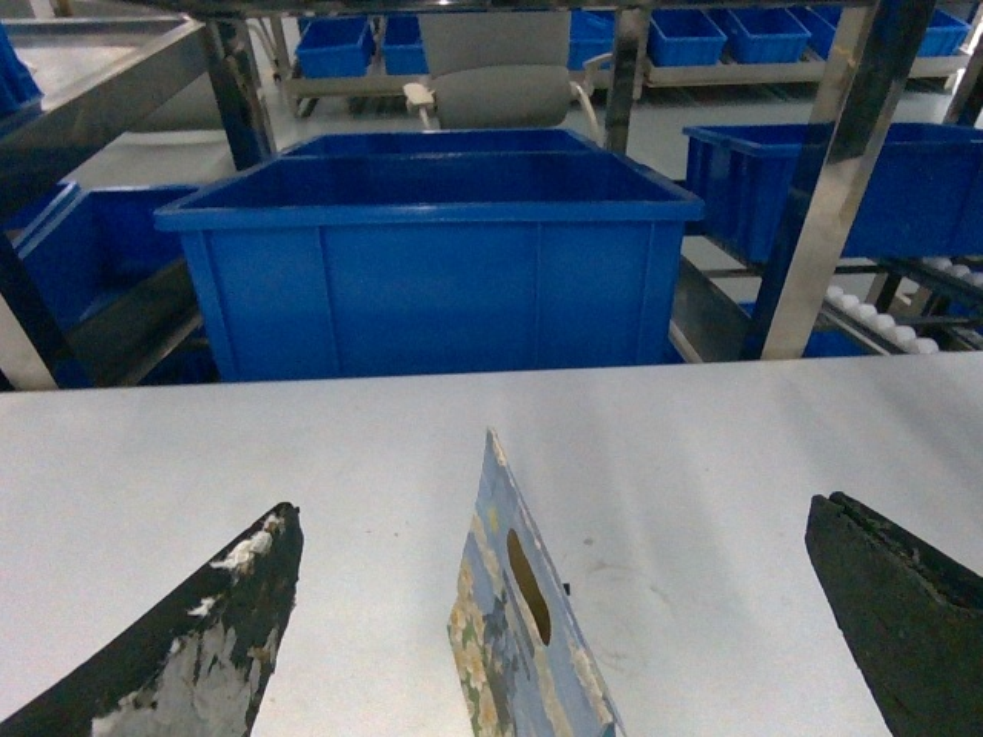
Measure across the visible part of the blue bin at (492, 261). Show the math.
Actual span ≈ 42.6 cm
Endpoints: (191, 271), (677, 256)
Span in the image = √((677 - 191)² + (271 - 256)²) = 486 px
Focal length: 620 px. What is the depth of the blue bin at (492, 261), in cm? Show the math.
Distance from the camera = focal length × actual span / span in the image = 620 × 42.6 / 486 = 54.3 cm
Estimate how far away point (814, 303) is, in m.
0.506
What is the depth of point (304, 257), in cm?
52.7
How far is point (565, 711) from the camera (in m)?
0.187
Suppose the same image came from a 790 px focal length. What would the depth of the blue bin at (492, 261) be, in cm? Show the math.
Distance from the camera = focal length × actual span / span in the image = 790 × 42.6 / 486 = 69.2 cm
